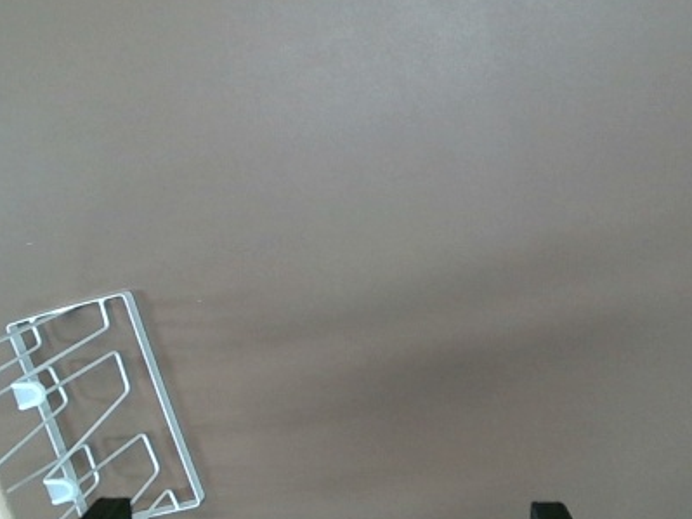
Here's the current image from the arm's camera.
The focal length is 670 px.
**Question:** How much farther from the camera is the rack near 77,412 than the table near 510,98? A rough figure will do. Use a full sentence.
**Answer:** The camera's distance to the rack near 77,412 is greater than its distance to the table near 510,98 by 13 centimeters.

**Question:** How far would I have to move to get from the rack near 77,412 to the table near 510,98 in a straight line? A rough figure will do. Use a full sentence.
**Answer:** A string stretched from the rack near 77,412 to the table near 510,98 would measure 51 centimeters.

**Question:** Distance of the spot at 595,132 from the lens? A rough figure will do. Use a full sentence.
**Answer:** The camera is separated from the spot at 595,132 by 55 centimeters.

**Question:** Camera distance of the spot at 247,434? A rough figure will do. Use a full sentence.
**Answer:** Seen from the camera, the spot at 247,434 lies at a depth of 66 centimeters.

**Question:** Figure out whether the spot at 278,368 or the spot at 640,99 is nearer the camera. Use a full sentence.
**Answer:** Between the spot at 640,99 and the spot at 278,368, the one closer to the camera is the spot at 640,99.

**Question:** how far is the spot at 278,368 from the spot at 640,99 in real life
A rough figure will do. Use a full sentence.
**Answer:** In the real scene, the spot at 640,99 and the spot at 278,368 are separated by 40 centimeters, point to point.

